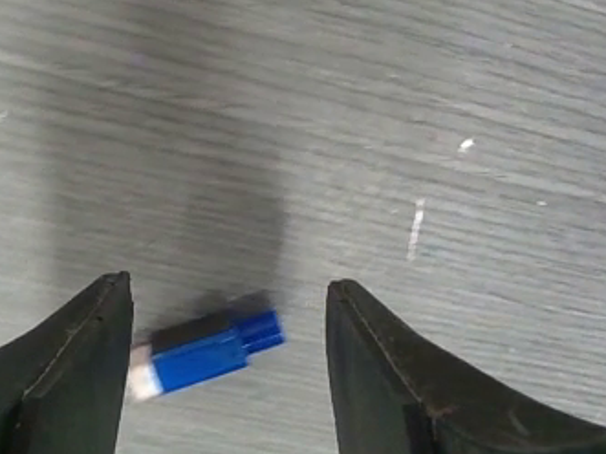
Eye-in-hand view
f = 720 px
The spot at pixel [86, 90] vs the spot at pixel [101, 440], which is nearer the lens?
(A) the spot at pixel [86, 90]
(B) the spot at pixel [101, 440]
(B)
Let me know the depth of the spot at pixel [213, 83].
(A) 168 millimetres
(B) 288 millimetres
(A)
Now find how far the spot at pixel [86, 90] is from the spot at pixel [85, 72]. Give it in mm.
4 millimetres
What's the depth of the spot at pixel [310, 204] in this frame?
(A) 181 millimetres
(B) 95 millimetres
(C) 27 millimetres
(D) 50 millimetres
(A)
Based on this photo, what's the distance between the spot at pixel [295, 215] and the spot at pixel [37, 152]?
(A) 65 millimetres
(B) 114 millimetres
(A)
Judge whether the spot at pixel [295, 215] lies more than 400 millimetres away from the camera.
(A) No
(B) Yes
(A)
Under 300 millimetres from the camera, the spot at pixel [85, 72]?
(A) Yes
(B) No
(A)
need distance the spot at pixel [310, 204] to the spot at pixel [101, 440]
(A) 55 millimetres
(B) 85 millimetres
(B)
